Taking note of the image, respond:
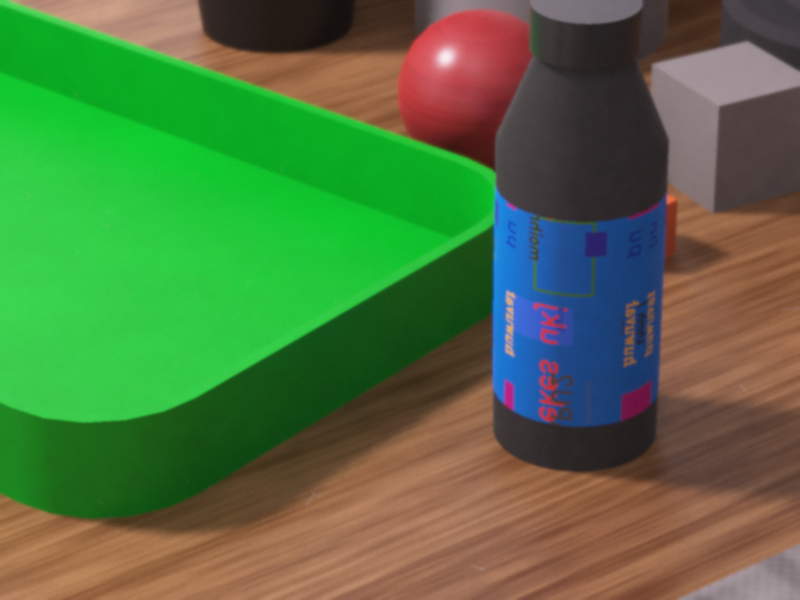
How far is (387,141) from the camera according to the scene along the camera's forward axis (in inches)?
34.77

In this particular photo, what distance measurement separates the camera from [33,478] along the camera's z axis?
0.74 metres

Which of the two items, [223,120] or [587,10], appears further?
[223,120]

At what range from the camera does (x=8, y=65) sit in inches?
39.23

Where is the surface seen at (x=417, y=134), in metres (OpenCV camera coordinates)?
(0.006, -0.056, 0.909)

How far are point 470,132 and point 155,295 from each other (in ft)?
0.41

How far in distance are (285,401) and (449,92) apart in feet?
0.54

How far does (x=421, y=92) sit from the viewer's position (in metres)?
0.90

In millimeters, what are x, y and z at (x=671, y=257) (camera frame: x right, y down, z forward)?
(88, -14, 874)

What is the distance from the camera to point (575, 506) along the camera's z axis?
0.74 meters

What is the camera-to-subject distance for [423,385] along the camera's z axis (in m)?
0.80

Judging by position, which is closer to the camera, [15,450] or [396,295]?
[15,450]

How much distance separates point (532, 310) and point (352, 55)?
30.0 centimetres

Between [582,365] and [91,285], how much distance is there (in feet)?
0.61

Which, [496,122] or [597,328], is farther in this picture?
[496,122]

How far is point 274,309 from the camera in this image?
2.753 feet

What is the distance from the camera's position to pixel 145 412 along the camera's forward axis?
73.1 cm

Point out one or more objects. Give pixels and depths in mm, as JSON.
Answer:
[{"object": "bottle", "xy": [579, 244], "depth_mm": 726}, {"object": "ball", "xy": [463, 81], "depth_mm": 892}]
